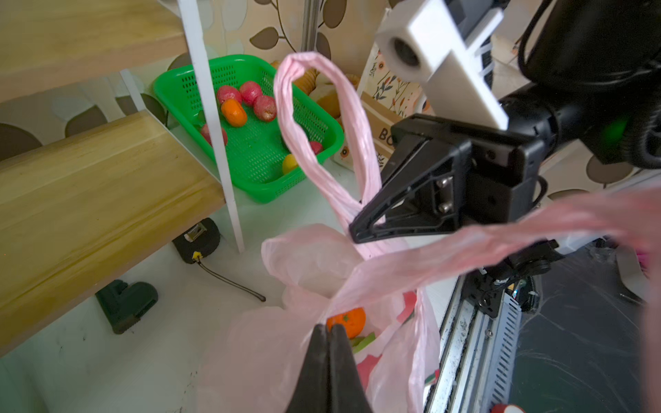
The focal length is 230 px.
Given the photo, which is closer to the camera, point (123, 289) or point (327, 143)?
point (123, 289)

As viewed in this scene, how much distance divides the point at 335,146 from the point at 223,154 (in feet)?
0.908

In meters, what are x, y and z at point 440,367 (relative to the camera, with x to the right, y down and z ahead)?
(0.185, 0.252, 0.385)

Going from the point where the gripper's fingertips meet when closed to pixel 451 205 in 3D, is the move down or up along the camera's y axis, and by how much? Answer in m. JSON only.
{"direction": "up", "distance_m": 0.051}

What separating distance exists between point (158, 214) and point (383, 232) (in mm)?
255

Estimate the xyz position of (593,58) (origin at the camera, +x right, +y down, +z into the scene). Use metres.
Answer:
(0.150, -0.079, 0.131)

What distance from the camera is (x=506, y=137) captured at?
0.428 feet

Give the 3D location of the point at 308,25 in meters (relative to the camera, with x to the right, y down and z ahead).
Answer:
(-0.071, -0.555, 0.752)

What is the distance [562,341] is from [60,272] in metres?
0.764

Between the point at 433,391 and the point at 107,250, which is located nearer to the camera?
the point at 107,250

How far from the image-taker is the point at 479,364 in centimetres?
39.7

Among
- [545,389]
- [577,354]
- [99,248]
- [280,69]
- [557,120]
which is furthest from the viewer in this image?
[577,354]

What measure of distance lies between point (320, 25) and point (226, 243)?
2.370 feet

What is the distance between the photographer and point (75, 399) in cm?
28.8

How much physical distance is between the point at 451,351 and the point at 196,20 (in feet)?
1.720

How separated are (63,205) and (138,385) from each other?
0.233m

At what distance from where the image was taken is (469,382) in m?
0.380

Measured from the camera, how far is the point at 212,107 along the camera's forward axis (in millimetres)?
199

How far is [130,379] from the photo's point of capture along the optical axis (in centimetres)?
30.7

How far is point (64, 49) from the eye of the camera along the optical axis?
0.406ft

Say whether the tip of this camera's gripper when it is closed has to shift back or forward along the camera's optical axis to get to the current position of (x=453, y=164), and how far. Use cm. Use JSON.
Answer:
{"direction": "forward", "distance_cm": 4.6}

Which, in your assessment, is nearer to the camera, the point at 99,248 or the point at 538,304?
the point at 99,248

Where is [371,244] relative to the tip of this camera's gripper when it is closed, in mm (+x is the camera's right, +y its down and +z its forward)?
(33, -24, 82)

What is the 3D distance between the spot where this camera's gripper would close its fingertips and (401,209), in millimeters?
114

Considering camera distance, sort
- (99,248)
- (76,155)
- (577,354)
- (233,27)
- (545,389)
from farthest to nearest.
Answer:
(233,27) → (577,354) → (545,389) → (76,155) → (99,248)

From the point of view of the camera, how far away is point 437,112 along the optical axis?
6.63 inches

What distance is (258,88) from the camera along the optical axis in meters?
0.592
